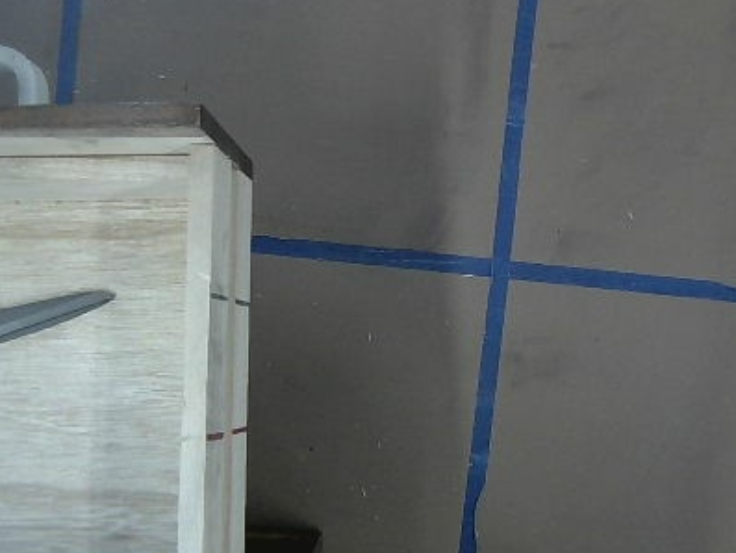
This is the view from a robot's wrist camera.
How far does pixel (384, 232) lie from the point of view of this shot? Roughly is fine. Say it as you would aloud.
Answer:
forty-seven centimetres
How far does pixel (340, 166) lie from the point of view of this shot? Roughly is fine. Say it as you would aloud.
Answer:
forty-seven centimetres
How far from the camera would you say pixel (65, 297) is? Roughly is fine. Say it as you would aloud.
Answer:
thirty-seven centimetres
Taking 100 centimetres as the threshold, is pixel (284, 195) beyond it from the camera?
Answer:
no
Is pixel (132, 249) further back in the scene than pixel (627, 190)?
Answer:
no
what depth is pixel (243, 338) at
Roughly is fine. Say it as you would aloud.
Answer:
thirty-six centimetres
